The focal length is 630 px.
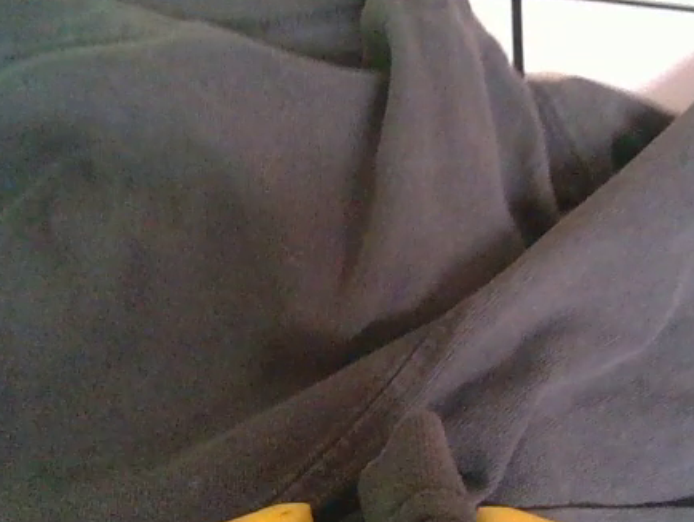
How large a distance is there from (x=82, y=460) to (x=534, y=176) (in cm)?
13.6

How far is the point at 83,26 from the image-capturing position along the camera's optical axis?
188 mm

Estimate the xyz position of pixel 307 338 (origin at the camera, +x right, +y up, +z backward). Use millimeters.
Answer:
(-10, -19, -158)

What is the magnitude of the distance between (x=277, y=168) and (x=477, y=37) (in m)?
0.072

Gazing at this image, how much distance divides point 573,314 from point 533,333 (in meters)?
0.012

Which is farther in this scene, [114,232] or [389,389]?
[114,232]

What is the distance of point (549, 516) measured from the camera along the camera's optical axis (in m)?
0.149

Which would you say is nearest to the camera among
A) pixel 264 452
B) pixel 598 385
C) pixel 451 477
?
pixel 451 477

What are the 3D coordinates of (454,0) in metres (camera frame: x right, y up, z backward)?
(0.032, 0.076, -0.188)

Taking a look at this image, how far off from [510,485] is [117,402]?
3.90 inches

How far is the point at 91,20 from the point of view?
0.188 meters

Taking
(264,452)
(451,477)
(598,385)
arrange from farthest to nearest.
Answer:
(598,385), (264,452), (451,477)

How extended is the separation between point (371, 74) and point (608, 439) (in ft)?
0.386

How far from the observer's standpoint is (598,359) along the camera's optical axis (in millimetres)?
155

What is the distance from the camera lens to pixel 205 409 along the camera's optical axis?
6.05 inches

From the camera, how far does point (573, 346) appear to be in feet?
0.498

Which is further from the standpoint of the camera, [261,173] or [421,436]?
[261,173]

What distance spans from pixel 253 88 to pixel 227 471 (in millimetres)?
99

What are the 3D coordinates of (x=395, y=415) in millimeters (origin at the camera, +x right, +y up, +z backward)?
(11, -34, -137)

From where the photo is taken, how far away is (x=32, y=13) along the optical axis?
7.49 inches

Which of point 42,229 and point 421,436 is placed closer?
point 421,436

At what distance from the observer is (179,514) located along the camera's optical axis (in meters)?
0.133

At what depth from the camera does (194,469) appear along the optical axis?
13.7 cm
